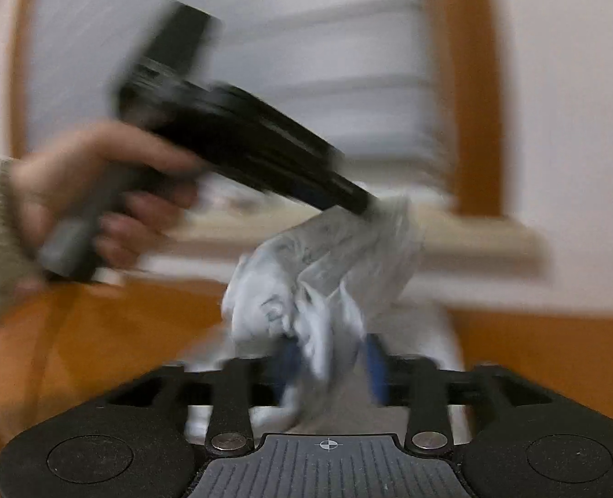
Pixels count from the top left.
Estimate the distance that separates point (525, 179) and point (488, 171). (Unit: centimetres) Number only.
4.7
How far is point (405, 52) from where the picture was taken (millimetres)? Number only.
410
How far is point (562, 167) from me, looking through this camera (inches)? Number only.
12.4
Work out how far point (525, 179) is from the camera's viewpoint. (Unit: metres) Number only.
0.343
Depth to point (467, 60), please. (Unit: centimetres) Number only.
33.3
